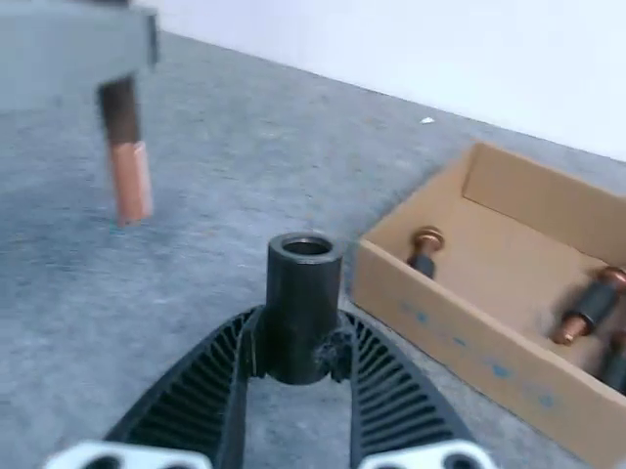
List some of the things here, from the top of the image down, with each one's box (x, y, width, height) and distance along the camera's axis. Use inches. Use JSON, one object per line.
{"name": "copper and black plunger", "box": [90, 0, 63, 226], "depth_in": 4.9}
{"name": "cardboard box", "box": [352, 144, 274, 324], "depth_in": 12.7}
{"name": "copper and black plunger", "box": [408, 226, 36, 52], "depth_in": 11.6}
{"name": "copper and black plunger", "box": [553, 267, 73, 78], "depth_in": 10.2}

